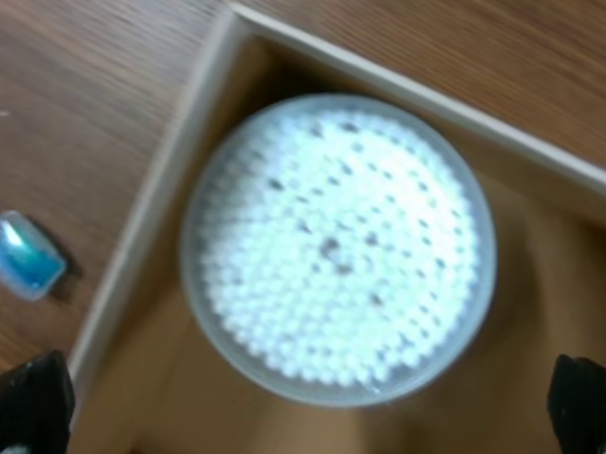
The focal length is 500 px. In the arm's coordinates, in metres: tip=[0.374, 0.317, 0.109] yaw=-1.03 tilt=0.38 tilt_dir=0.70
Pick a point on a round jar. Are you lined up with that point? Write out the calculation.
Round jar: pixel (336, 251)
Where the gripper would land: (331, 318)
Gap right in the image ≈ 0.001 m
Gap up in the image ≈ 0.018 m
Image right, in the arm's axes = (cos(yaw), sin(yaw)) = (cos(-1.03), sin(-1.03)) = (0.515, -0.857)
Image up, in the arm's axes = (-sin(yaw), cos(yaw)) = (0.857, 0.515)
Move = gap right · image right + gap up · image up = 0.001 · (0.515, -0.857) + 0.018 · (0.857, 0.515) = (0.016, 0.008) m
Goal = tip + move = (0.374, 0.317) + (0.016, 0.008) = (0.390, 0.325) m
Length of the move = √(0.016² + 0.008²) = 0.018 m
Lined up (within 0.02 m)? 0.018 < 0.02, so yes
